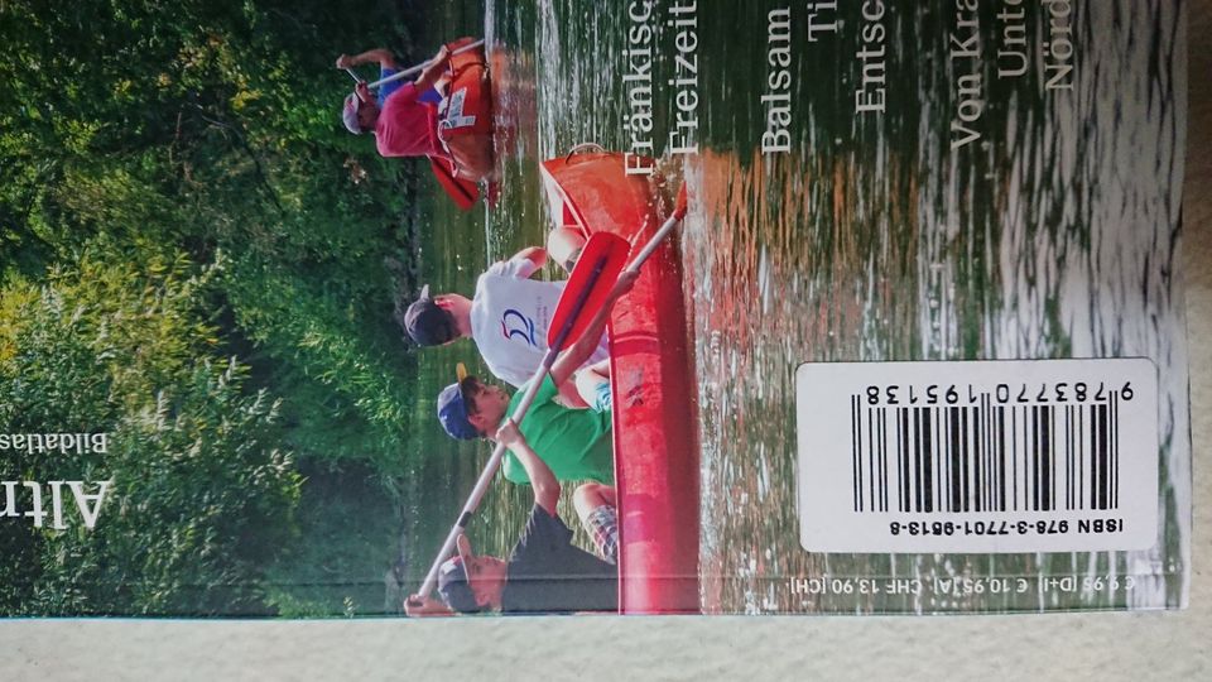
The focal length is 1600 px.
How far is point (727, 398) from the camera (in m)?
0.22
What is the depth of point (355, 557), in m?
0.23
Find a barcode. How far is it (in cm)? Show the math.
Location: (977, 456)
Edges: (801, 456), (1162, 454)
Apparent span = sqrt((1162 - 801)^2 + (456 - 454)^2) = 361 px
True span ≈ 5.0 cm
Depth = focal length * true span / apparent span = 1600 * 5.0 / 361 = 22.2 cm
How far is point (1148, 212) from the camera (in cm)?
22.0
